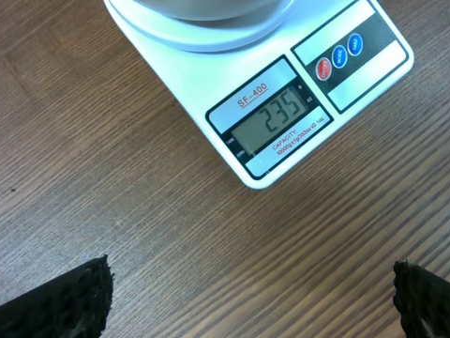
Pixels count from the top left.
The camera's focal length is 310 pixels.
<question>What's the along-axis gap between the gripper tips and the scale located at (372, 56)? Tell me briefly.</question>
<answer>Close to 151 millimeters.</answer>
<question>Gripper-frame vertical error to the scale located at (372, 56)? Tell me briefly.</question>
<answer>You'd move 50 millimeters up.</answer>
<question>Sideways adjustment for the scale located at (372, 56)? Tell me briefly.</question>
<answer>Maybe 77 millimeters right.</answer>
